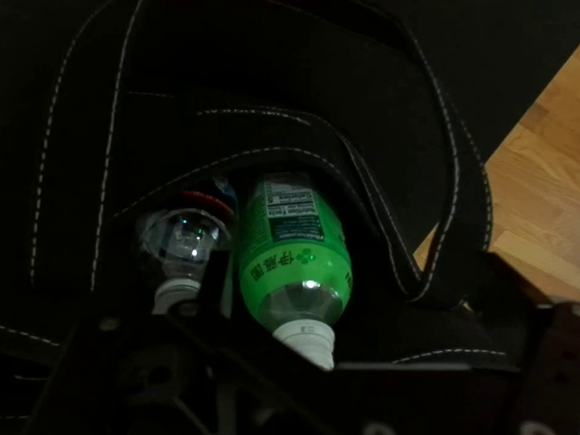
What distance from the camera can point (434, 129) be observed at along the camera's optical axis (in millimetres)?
495

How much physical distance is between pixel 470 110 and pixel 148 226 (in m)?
0.392

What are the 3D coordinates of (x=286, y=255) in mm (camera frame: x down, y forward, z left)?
(19, 228, 2)

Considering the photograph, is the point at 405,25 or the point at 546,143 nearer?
the point at 405,25

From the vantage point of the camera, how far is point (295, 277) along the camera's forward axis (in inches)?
8.78

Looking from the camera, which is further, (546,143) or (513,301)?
(546,143)

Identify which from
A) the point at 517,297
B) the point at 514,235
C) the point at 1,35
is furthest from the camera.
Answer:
the point at 514,235

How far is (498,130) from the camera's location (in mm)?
510

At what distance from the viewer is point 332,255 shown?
0.234m

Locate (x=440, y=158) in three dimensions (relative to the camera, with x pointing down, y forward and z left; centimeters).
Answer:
(-6.7, 51.5, -17.0)

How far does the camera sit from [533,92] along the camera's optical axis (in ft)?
1.625

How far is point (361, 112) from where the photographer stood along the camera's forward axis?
0.468 metres

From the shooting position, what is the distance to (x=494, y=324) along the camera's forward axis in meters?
0.146

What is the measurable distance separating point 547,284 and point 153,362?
143.2cm

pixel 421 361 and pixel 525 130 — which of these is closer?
pixel 421 361

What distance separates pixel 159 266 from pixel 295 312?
0.073 m

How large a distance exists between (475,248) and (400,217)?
0.308 m

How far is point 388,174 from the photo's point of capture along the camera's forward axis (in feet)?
1.681

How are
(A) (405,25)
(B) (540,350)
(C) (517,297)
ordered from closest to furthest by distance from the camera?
1. (B) (540,350)
2. (C) (517,297)
3. (A) (405,25)

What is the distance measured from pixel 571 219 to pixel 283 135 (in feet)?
3.799

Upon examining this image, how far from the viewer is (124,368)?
0.315 ft

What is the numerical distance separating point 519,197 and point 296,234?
3.490 ft

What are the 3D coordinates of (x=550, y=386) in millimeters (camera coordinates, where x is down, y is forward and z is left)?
(31, 84, -47)
